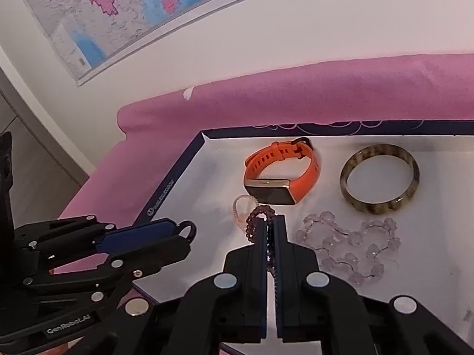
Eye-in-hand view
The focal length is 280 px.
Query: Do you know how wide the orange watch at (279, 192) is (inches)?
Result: Approximately 2.5 in
